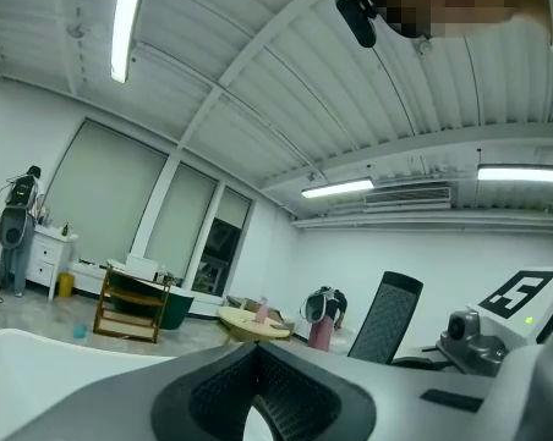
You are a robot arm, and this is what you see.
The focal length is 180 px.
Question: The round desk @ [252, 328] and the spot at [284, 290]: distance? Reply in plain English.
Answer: Taking depth into account, the round desk @ [252, 328] and the spot at [284, 290] are 3.14 m apart.

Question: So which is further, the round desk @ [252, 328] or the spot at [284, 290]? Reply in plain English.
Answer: Seen from the camera, of the round desk @ [252, 328] and the spot at [284, 290] the further one is the spot at [284, 290].

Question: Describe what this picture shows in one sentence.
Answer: A wide-angle view of a bright room with white walls and a ribbed white ceiling, where two people wearing backpack-like gear stand near furniture such as a white chest of drawers, a dark green tub and a round yellowish table.

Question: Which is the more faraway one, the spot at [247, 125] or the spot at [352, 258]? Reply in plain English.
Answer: When the spot at [247, 125] and the spot at [352, 258] are compared by camera distance, the farther is the spot at [352, 258].

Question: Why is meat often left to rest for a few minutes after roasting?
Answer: Resting lets the juices settle back into the meat so that less runs out when it is cut.

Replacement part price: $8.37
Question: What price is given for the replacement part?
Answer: $8.37

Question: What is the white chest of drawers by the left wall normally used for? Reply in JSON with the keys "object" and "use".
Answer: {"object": "chest of drawers", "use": "storing clothes or other household items"}

